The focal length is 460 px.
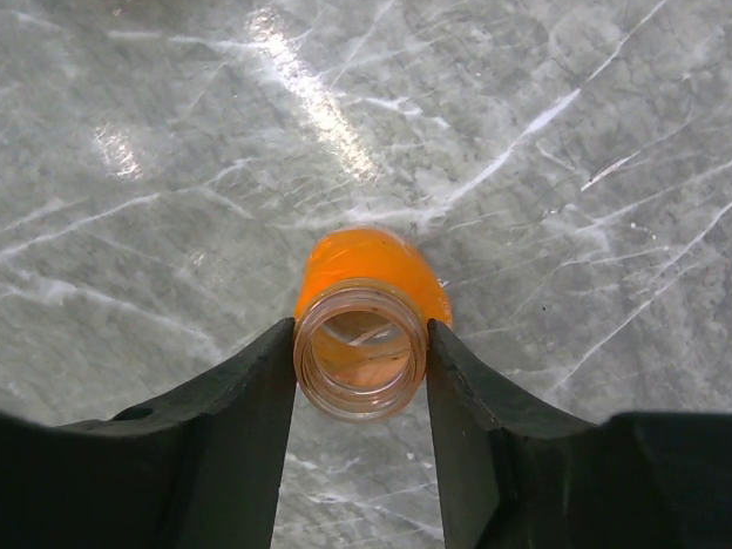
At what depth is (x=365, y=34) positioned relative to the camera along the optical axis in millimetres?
220

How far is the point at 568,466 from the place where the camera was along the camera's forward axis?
4.3 cm

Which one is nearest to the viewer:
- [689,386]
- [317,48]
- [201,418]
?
[201,418]

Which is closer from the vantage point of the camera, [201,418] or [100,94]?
[201,418]

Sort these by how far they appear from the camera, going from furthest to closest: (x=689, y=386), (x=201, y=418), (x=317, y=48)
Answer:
(x=689, y=386) → (x=317, y=48) → (x=201, y=418)

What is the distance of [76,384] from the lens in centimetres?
25.0

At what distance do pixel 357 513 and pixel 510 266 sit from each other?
0.525 ft

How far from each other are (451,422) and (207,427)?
47mm

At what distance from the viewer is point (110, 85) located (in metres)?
0.23

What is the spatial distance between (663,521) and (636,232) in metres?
0.24

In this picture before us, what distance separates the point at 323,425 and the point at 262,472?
0.15m

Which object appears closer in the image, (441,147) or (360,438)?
(441,147)

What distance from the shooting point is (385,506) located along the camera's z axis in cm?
25.6

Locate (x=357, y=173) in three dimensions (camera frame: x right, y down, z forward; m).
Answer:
(-0.004, -0.050, 0.230)

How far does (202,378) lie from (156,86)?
185mm

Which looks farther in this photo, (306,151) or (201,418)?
(306,151)

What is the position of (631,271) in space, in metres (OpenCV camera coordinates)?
(0.137, -0.002, 0.233)

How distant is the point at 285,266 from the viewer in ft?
0.78

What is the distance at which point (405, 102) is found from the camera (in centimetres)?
22.4

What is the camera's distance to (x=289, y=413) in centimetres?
13.3

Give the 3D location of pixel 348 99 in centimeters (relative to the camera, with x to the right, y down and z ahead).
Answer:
(-0.8, -8.5, 22.4)

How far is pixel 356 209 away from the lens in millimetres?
232

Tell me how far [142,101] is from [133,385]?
0.482ft
